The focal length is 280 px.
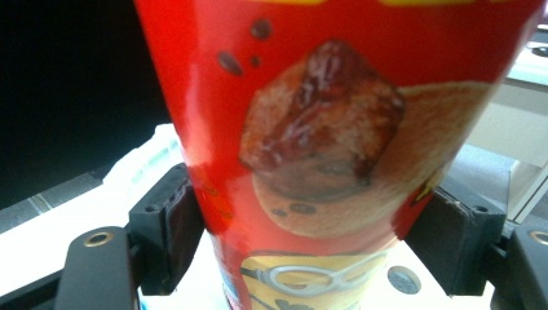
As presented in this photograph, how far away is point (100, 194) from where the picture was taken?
1.729ft

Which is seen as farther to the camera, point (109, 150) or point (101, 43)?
point (109, 150)

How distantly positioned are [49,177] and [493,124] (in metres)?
1.980

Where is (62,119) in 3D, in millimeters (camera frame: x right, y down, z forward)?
(-809, -135, 1069)

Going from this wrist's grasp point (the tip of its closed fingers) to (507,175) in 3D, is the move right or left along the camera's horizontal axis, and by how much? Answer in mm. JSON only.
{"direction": "right", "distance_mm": 1446}

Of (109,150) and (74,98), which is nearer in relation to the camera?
(74,98)

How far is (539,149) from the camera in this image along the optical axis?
1245 mm

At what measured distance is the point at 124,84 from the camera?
1.158 m

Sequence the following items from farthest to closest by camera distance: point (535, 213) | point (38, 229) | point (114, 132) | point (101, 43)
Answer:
point (535, 213) → point (114, 132) → point (101, 43) → point (38, 229)

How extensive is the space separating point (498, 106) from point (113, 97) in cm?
168.6

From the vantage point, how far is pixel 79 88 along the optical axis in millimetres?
1054

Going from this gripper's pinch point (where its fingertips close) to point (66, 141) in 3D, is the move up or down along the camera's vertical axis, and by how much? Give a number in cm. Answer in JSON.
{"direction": "up", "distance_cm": 6.0}

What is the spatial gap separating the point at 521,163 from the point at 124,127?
207.7 cm

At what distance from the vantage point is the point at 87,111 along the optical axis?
1.115 metres

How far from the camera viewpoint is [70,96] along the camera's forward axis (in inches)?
41.12

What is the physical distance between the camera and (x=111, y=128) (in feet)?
4.006

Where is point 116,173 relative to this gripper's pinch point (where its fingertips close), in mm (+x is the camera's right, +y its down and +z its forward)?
(-135, 9, 114)

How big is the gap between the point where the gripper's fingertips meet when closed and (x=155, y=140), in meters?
0.195

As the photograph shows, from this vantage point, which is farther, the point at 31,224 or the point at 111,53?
the point at 111,53

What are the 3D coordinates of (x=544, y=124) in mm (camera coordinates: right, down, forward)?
(1163, -129, 1198)

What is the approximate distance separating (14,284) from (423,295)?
1.866 feet

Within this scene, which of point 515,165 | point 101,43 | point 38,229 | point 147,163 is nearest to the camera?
point 147,163

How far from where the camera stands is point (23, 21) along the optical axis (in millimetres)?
856

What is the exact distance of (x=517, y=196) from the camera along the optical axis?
55.62 inches

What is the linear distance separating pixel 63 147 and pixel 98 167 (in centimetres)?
18.0

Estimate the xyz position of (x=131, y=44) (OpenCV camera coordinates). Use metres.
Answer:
(-0.559, -0.433, 1.096)

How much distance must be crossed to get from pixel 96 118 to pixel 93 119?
0.43 inches
